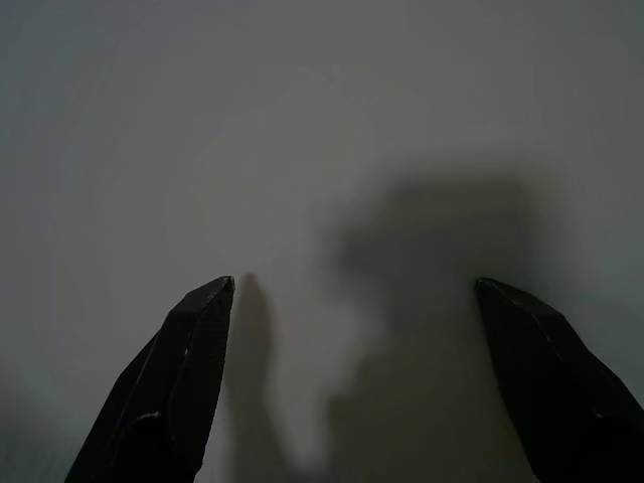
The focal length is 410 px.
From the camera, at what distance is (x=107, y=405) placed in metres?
0.067

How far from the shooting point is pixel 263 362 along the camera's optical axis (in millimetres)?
112

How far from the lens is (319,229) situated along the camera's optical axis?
0.116 metres

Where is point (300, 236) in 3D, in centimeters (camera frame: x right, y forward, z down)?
(-0.6, 11.7, 0.0)

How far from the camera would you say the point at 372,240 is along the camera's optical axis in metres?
0.112

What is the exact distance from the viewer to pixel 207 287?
0.099 m

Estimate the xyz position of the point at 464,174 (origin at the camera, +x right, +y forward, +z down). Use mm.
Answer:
(39, 110, -17)

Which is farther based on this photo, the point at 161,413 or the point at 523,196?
the point at 523,196

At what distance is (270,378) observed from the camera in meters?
0.111

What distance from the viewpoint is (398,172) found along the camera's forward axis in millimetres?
114

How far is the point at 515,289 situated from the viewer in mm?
95

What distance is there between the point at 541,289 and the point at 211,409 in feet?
0.269

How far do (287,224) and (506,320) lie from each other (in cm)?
6.2

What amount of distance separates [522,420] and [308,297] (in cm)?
5.8

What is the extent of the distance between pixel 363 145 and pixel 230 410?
0.269 feet

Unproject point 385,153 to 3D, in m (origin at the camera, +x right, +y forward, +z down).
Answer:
(0.018, 0.116, -0.024)

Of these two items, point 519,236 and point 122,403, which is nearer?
point 122,403

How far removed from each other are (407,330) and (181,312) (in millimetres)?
56

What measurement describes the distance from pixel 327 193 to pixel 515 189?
0.050m

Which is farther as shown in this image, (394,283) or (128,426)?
(394,283)

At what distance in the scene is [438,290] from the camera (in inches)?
4.18
